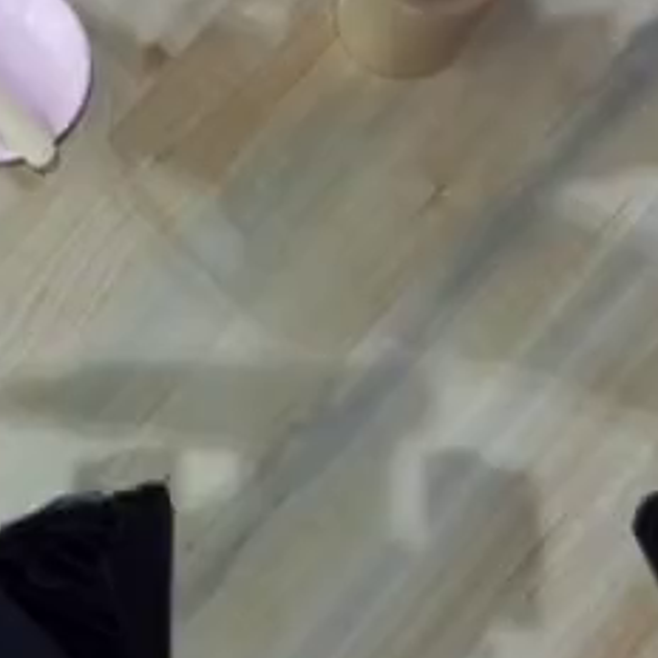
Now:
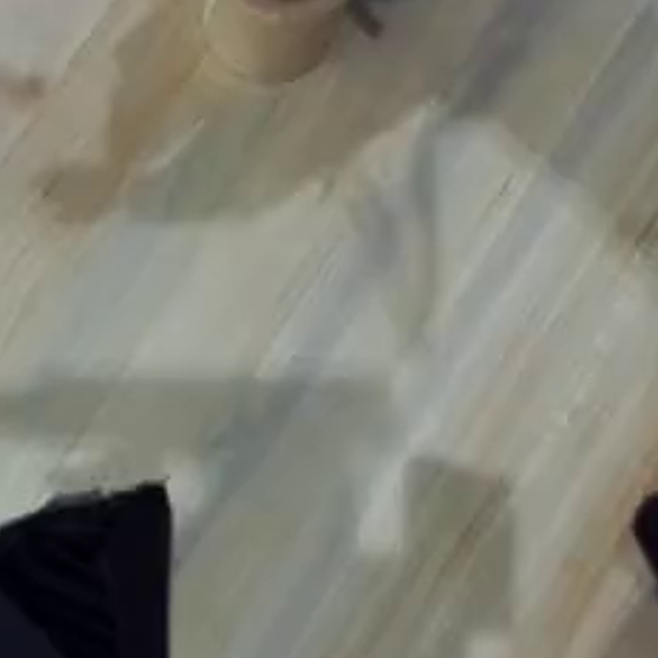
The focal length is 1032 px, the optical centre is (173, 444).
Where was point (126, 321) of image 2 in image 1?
[220, 297]
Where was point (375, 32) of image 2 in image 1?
[511, 40]
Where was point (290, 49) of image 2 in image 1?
[422, 46]
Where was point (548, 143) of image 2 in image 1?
out of view
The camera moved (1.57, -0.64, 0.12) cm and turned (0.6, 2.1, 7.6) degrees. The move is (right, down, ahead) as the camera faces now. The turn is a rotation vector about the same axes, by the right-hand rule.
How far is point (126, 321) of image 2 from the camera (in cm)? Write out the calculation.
In image 1: (220, 297)
Lens distortion: small
With the camera's turn undone = (220, 297) rotated by (-0.6, -2.1, -7.6) degrees = (163, 306)
Shift in x = 163 - 126 = 37 px
Pixels from centre = 163 - 173 = -10 px
Depth = (focal length * move right - pixels from centre * move ahead) / shift = (1032 * 1.57 - (-10) * 0.12) / 37 = (1620.24 - (-1.2)) / 37 = 1621.44 / 37 = 43.8 cm
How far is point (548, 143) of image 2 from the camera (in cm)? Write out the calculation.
In image 1: out of view, so can't triangulate
Depth: about 44.3 cm
